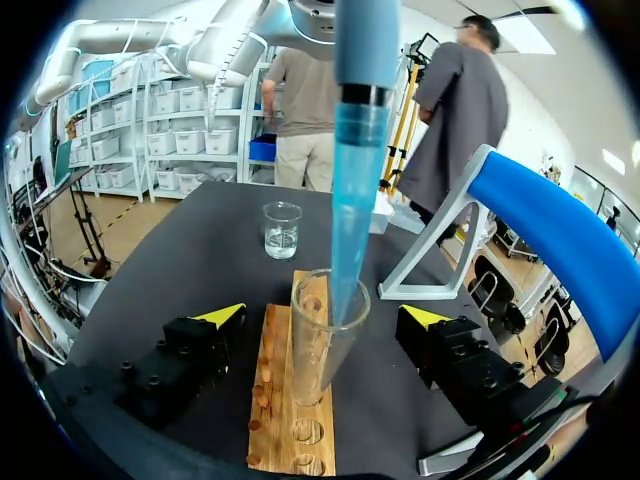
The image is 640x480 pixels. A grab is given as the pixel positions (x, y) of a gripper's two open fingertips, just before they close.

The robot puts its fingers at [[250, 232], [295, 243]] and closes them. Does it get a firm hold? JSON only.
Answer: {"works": false, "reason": "slips"}

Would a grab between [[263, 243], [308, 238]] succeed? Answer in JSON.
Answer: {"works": false, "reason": "slips"}

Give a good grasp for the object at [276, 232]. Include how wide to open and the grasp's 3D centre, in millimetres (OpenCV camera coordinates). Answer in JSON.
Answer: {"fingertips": [[256, 224], [305, 227]], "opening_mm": 85, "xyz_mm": [-73, -13, 357]}

